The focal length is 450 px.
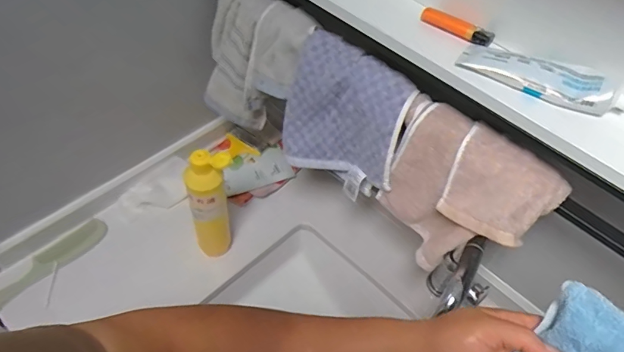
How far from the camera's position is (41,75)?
576 millimetres

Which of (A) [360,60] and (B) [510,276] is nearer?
(A) [360,60]

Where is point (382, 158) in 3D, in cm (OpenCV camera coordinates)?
(8.9, -2.2, 56.6)

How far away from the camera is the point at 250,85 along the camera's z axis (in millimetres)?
676

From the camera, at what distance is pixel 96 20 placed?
0.635 meters

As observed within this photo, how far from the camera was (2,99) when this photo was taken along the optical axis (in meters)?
0.567

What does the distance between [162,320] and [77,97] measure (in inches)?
17.02

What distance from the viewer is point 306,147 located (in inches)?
25.57

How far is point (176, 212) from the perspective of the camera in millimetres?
807

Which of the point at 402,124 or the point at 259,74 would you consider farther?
the point at 259,74

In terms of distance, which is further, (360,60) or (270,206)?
(270,206)

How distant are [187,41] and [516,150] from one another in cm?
58.5

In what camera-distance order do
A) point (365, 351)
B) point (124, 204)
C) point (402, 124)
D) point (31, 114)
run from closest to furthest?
point (365, 351)
point (402, 124)
point (31, 114)
point (124, 204)

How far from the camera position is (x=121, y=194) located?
31.35 inches

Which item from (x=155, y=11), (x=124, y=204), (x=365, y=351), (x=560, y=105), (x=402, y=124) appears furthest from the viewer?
(x=124, y=204)

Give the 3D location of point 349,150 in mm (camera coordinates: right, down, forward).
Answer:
(52, -36, 631)

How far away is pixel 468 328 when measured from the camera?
349 millimetres

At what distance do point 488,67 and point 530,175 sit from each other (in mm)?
118

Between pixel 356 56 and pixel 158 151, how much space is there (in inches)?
17.99

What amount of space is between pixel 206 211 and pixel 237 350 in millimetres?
320

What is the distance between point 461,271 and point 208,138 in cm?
58.8

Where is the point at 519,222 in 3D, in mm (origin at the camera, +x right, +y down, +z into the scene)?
(217, 49, 467)

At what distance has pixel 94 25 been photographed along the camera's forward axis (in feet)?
2.103
